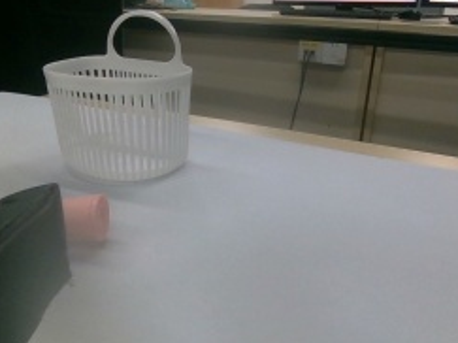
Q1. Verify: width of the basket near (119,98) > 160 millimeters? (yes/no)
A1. No

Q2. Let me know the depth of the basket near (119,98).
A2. 33.0 centimeters

